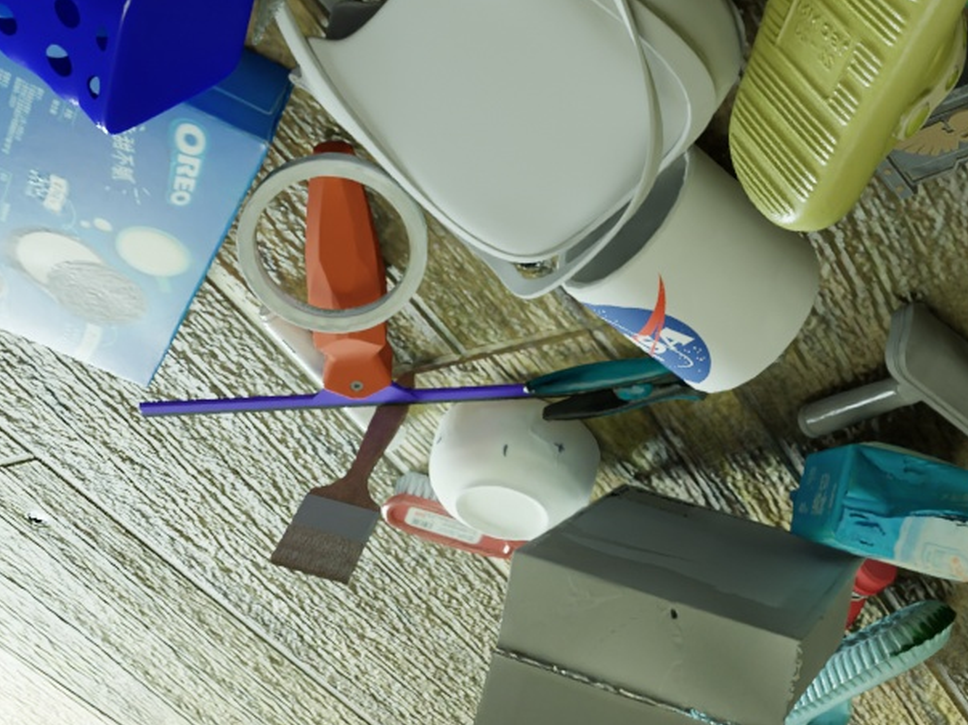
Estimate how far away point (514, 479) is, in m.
0.874
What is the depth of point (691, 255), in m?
0.676
